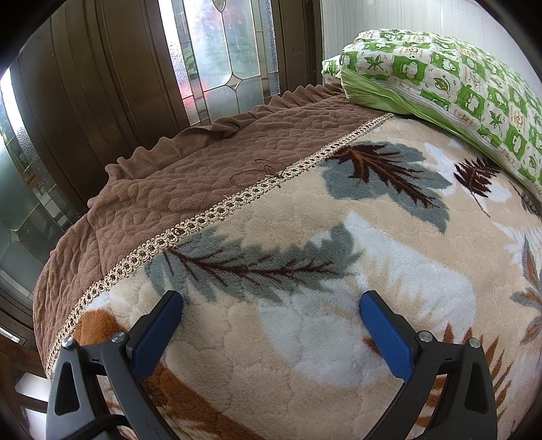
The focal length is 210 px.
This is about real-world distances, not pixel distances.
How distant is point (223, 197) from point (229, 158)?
6.0cm

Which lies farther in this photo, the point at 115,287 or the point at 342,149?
the point at 342,149

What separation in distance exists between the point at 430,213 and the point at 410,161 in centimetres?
7.5

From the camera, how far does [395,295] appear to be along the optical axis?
10.6 cm

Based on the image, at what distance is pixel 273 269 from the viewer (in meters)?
0.121

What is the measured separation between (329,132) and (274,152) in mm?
80

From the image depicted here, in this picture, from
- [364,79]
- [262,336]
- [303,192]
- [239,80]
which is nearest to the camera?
[262,336]

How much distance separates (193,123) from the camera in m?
0.550

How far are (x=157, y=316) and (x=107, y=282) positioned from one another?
0.077 m

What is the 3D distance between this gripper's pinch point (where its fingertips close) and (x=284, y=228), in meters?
0.039

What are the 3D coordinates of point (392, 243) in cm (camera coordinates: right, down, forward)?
(8.6, 0.8, 12.8)

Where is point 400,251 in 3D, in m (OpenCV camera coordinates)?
(0.091, 0.014, 0.123)

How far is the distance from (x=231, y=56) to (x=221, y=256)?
2.186 feet

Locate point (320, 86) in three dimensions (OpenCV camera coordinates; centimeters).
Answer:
(8.9, -25.5, 29.2)

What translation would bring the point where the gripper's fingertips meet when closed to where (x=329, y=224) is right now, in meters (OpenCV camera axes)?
(0.041, -0.039, 0.009)

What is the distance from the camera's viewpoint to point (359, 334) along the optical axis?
9.5 cm

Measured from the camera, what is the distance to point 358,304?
10.5 cm

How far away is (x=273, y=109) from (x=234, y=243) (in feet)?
0.704

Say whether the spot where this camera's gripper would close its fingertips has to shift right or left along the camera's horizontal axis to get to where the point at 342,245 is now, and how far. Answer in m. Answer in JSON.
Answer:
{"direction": "right", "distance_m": 0.047}

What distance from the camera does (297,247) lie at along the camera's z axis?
129 mm

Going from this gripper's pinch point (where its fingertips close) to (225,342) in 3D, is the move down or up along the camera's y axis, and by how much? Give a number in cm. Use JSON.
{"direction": "down", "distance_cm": 2.3}

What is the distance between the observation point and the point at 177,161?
20.1 cm

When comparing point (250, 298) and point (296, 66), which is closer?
point (250, 298)

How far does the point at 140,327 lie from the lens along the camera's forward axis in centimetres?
6.9

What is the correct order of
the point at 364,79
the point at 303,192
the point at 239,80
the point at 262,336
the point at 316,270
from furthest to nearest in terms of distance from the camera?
the point at 239,80, the point at 364,79, the point at 303,192, the point at 316,270, the point at 262,336

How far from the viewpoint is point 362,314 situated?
99 millimetres

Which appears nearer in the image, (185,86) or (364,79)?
(364,79)
